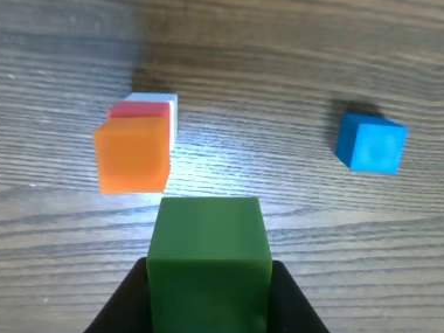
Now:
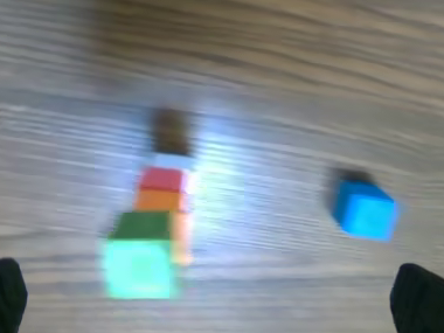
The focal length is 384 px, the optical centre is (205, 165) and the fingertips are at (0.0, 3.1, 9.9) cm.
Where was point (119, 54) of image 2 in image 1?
out of view
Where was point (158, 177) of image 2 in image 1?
[139, 106]
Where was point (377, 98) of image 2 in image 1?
[378, 14]
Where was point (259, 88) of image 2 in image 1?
[243, 10]
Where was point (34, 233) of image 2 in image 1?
[10, 191]
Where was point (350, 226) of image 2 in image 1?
[354, 161]
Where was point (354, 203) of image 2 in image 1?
[357, 133]
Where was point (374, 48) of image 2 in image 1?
out of view
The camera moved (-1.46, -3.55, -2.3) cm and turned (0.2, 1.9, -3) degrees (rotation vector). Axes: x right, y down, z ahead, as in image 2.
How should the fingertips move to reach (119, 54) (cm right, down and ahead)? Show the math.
In image 1: out of view, so can't triangulate
Estimated depth ≈ 22.1 cm
Right of the camera = (x - centre x) · depth / focal length = (119 - 205) · 22.1 / 384 = -4.9 cm
Down from the camera = (y - centre y) · depth / focal length = (54 - 165) · 22.1 / 384 = -6.4 cm
From the fingertips = (right, down, depth) - fingertips = (-4.9, -6.4, 22.1) - (0.0, 3.1, 9.9) = (-4.9, -9.5, 12.2) cm
Is that point where the fingertips would close? no
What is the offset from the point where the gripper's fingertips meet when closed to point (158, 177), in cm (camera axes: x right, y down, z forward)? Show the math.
In image 1: (139, 106)
Lens distortion: small
Without the rotation = (139, 106) rotated by (-0.2, -1.9, 3) degrees = (129, 103)
Disparity in y = 103 - 177 = -74 px
Pixels from centre = 103 - 165 = -62 px
Depth = (focal length · move down - pixels from centre · move ahead) / disparity = (384 · (-3.55) - (-62) · (-2.3)) / (-74) = (-1363.2 - 142.6) / (-74) = -1505.8 / (-74) = 20.3 cm
Right of the camera = (x - centre x) · depth / focal length = (158 - 205) · 20.3 / 384 = -2.5 cm
Down from the camera = (y - centre y) · depth / focal length = (177 - 165) · 20.3 / 384 = 0.6 cm
From the fingertips = (right, down, depth) - fingertips = (-2.5, 0.6, 20.3) - (0.0, 3.1, 9.9) = (-2.5, -2.5, 10.4) cm
Is that point where the fingertips would close? no
